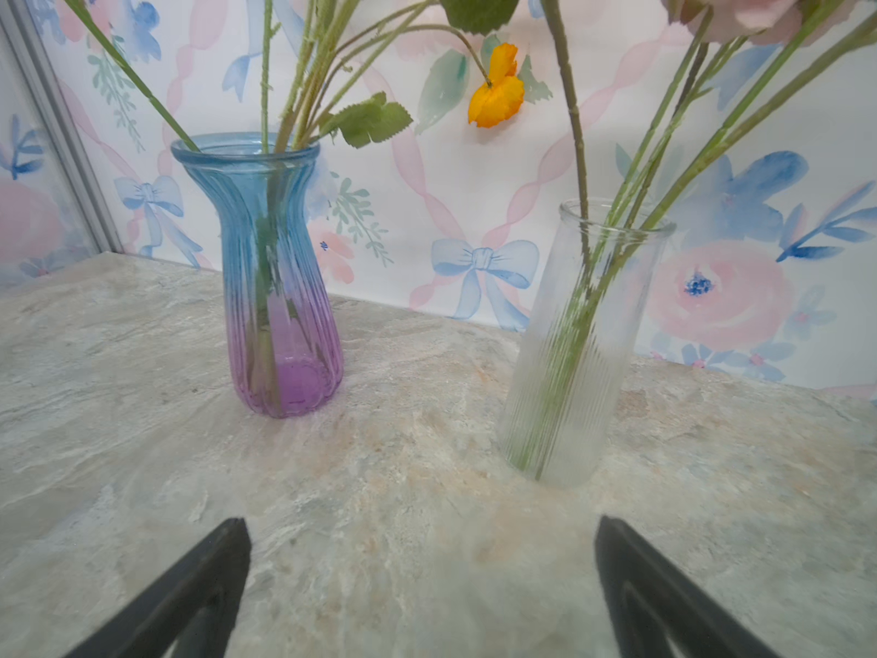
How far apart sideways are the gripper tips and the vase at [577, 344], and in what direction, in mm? 113 to the right
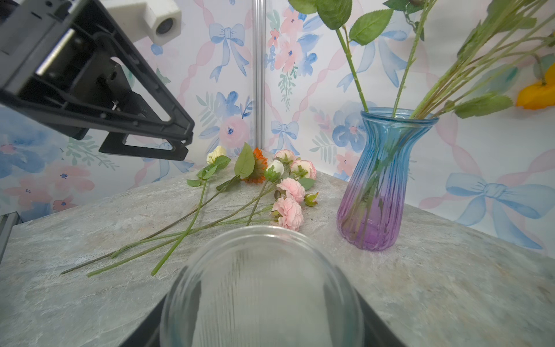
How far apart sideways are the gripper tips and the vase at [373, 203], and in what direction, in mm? 192 to the right
